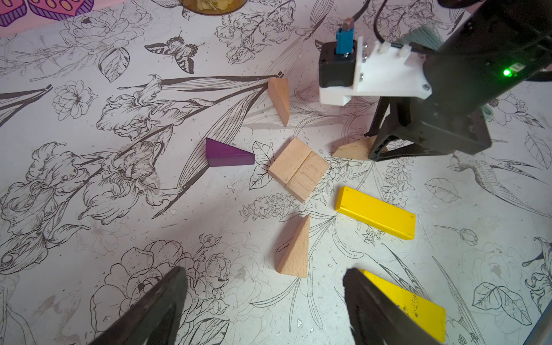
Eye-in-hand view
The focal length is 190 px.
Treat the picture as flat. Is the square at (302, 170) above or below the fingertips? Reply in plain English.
In the picture, the square at (302, 170) is above the fingertips.
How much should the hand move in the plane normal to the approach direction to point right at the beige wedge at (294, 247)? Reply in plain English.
The sideways and vertical offset from the gripper's axis to the beige wedge at (294, 247) is 0.028 m to the right and 0.069 m down.
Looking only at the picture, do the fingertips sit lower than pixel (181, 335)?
No.
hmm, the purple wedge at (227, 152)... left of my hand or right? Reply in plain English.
With the gripper as reference, the purple wedge at (227, 152) sits to the left.
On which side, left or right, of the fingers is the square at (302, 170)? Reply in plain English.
To reach the square at (302, 170), the hand has to go right.
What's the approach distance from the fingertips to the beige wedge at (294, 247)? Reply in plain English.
The beige wedge at (294, 247) lies ahead of the gripper tips, along the gripper axis, by 0.081 m.
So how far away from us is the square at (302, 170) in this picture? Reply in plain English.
The range from the camera to the square at (302, 170) is 0.247 m.
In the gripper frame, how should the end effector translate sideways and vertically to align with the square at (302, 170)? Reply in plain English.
The in-plane displacement from the gripper axis to the square at (302, 170) amounts to 0.045 m to the right and 0.025 m down.
